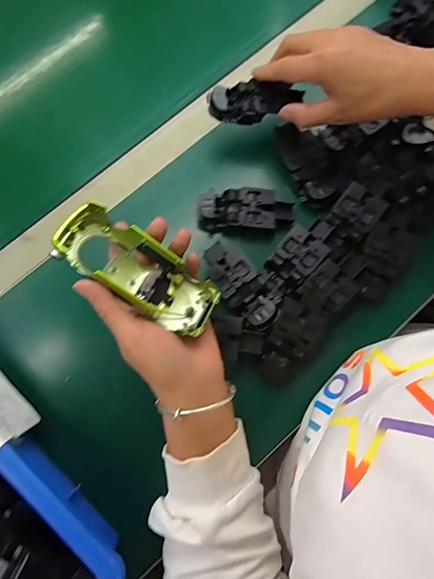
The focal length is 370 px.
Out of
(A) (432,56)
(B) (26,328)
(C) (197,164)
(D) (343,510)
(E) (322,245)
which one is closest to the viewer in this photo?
(D) (343,510)

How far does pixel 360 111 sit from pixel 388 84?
29mm

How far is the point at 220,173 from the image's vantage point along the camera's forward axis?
0.471 m

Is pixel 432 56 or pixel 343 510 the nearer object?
pixel 343 510

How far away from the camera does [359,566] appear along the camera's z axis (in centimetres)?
19.8

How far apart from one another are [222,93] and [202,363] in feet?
0.870

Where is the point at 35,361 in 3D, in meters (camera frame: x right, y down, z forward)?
(-0.249, 0.099, 0.511)

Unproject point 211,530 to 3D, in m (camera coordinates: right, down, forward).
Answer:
(-0.004, 0.177, 0.274)

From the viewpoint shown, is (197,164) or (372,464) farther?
(197,164)

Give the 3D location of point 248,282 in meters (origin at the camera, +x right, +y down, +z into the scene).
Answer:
(0.031, -0.007, 0.367)

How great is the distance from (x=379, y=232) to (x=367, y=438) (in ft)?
0.708

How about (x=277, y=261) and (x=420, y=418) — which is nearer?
(x=420, y=418)

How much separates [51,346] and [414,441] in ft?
1.575

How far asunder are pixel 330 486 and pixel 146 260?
0.222 m

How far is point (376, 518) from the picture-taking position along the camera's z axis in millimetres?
212

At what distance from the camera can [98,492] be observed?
360mm

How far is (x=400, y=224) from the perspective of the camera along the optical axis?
38.6cm

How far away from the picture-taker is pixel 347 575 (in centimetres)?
19.8

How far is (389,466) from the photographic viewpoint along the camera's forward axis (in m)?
0.228

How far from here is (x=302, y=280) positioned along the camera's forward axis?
37.6 centimetres

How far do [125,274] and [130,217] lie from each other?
0.607 ft

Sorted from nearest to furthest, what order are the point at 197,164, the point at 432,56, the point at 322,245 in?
1. the point at 432,56
2. the point at 322,245
3. the point at 197,164

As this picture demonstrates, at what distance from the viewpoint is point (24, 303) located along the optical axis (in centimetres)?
53.3
